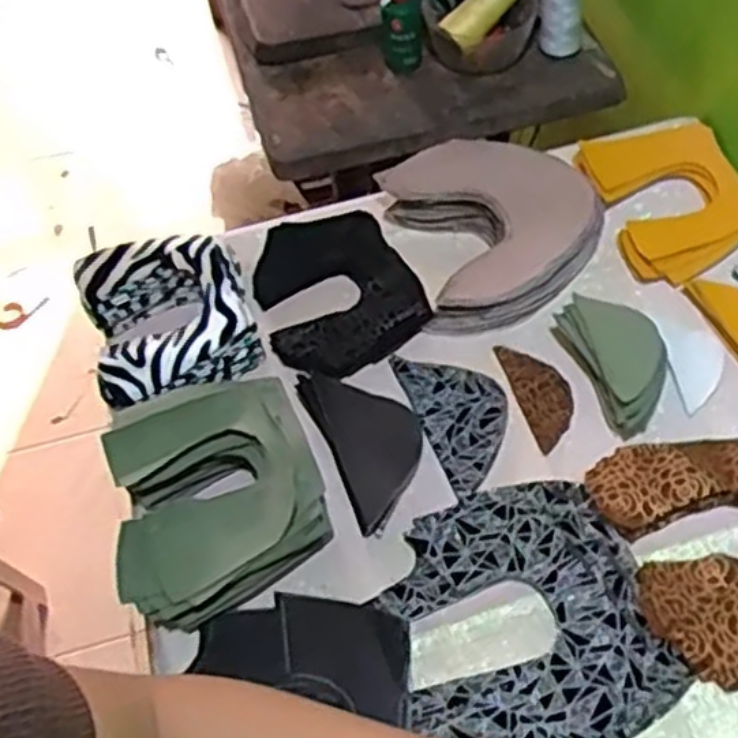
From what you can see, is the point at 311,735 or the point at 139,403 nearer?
the point at 311,735

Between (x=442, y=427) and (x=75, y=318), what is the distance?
125.7cm

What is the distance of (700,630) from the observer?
1.899ft

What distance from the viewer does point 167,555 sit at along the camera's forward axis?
2.067 feet

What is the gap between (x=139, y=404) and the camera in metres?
0.714

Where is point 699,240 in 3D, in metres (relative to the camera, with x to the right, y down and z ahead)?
(0.291, -0.113, 0.781)

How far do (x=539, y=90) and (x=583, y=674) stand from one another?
61.8 cm

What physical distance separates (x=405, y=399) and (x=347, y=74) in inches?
17.80

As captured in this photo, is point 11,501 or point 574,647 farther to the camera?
point 11,501

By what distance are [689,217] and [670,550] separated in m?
0.326

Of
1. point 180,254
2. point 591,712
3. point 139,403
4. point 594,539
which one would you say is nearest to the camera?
point 591,712

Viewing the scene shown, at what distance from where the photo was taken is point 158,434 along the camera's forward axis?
683 millimetres

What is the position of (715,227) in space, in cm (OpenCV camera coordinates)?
(30.8, -12.6, 78.6)

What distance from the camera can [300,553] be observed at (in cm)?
64.6

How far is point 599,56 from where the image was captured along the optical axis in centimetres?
97.0

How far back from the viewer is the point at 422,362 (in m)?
0.758

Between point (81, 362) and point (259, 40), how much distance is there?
0.872 m

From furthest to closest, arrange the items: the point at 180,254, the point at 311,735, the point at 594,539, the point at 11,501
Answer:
the point at 11,501 > the point at 180,254 > the point at 594,539 > the point at 311,735

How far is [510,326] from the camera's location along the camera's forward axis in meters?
0.772

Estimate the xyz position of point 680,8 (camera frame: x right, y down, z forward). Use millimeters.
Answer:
(316, -366, 902)

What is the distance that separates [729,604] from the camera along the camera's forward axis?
0.586m

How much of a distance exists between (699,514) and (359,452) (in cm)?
25.8

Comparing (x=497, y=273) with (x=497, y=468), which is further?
(x=497, y=273)
